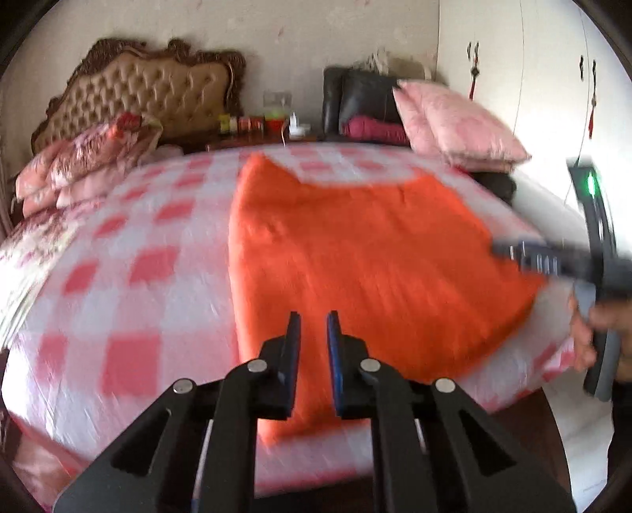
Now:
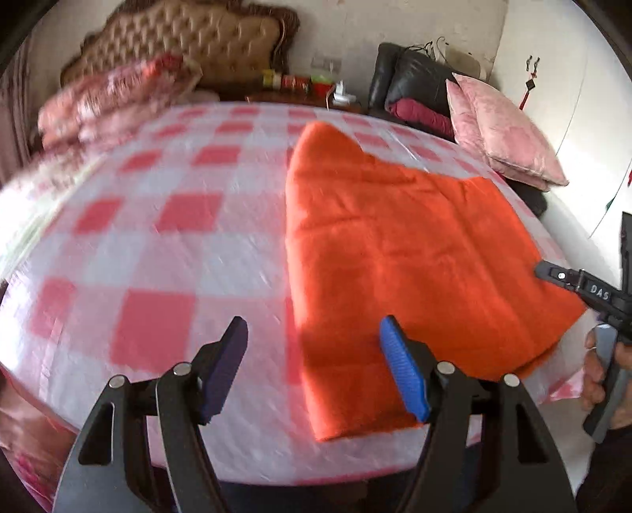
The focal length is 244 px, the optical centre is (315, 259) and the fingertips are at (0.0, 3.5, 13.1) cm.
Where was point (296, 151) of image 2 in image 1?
[237, 193]
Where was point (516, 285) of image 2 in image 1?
[467, 271]
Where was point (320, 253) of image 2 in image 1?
[257, 279]
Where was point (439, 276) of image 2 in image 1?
[378, 279]
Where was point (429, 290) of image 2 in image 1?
[367, 294]
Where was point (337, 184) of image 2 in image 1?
[272, 216]
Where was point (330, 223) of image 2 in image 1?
[264, 255]
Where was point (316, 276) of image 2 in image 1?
[253, 300]
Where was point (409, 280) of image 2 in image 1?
[346, 288]
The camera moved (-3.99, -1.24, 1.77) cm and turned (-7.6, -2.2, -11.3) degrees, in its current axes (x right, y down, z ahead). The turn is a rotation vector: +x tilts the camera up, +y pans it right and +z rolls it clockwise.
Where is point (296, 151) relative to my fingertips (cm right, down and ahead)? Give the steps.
In image 1: (237, 193)
Lens distortion: too large to triangulate
Depth by eye ≈ 22.2 cm
Right of the camera ≈ -1.8 cm
Down from the camera ≈ -10.6 cm
From the fingertips = (right, down, depth) - fingertips = (-1.8, -10.6, 22.2) - (0.0, 3.5, 13.1) = (-1.8, -14.1, 9.1) cm
Between the fingers? no
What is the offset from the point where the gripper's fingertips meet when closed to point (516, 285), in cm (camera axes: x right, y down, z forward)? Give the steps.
In image 1: (467, 271)
Lens distortion: too large to triangulate
Depth by eye ≈ 16.2 cm
Right of the camera ≈ 18.1 cm
Down from the camera ≈ 2.3 cm
From the fingertips = (right, down, depth) - fingertips = (18.1, 2.3, 16.2) - (0.0, 3.5, 13.1) = (18.1, -1.2, 3.1) cm
Between the fingers? no
